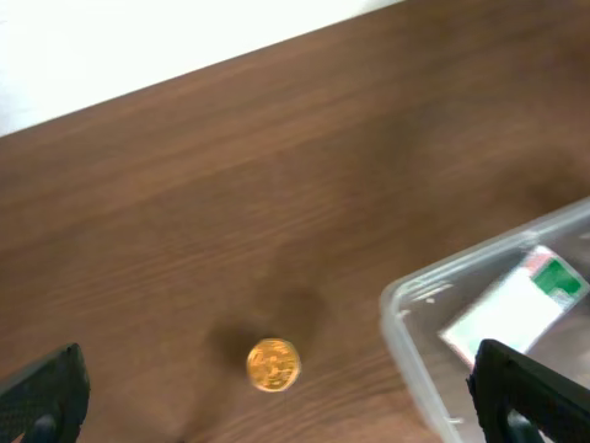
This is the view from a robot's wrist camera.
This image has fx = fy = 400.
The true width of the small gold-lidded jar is 42 millimeters.
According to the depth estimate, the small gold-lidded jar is 319 millimeters from the camera.
